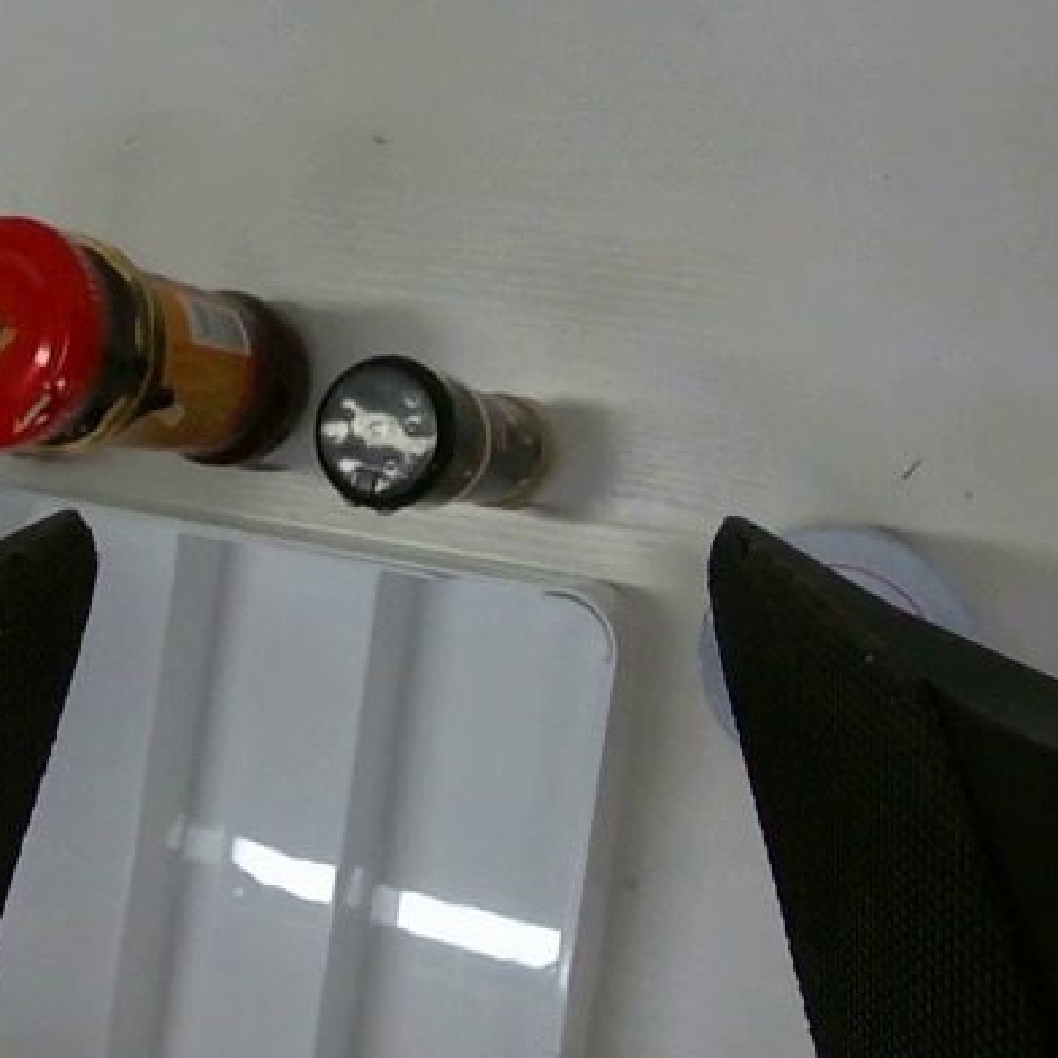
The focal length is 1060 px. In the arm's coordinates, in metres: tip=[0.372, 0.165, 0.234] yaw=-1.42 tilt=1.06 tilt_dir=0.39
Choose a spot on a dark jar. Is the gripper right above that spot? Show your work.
Dark jar: at (406, 438)
Going straight down, the gripper lands at: (681, 545)
Offset right in the image ≈ -0.052 m
Offset up in the image ≈ 0.027 m
Image right, in the arm's axes = (cos(yaw), sin(yaw)) = (cos(-1.42), sin(-1.42)) = (0.150, -0.989)
Image up, in the arm's axes = (-sin(yaw), cos(yaw)) = (0.989, 0.150)
Move = offset right × image right + offset up × image up = -0.052 × (0.150, -0.989) + 0.027 × (0.989, 0.150) = (0.019, 0.055) m
Goal = tip + move = (0.372, 0.165) + (0.019, 0.055) = (0.391, 0.220) m
Distance to move = √(0.019² + 0.055²) = 0.058 m
Lined up (within 0.02 m)? 0.058 ≥ 0.02, so no
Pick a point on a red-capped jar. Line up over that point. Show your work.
Red-capped jar: at (47, 344)
Going straight down, the gripper lands at: (681, 545)
Offset right in the image ≈ -0.142 m
Offset up in the image ≈ 0.053 m
Image right, in the arm's axes = (cos(yaw), sin(yaw)) = (cos(-1.42), sin(-1.42)) = (0.150, -0.989)
Image up, in the arm's axes = (-sin(yaw), cos(yaw)) = (0.989, 0.150)
Move = offset right × image right + offset up × image up = -0.142 × (0.150, -0.989) + 0.053 × (0.989, 0.150) = (0.031, 0.148) m
Goal = tip + move = (0.372, 0.165) + (0.031, 0.148) = (0.403, 0.313) m
Distance to move = √(0.031² + 0.148²) = 0.151 m
Lined up to begin with (within 0.02 m)? 0.151 ≥ 0.02, so no
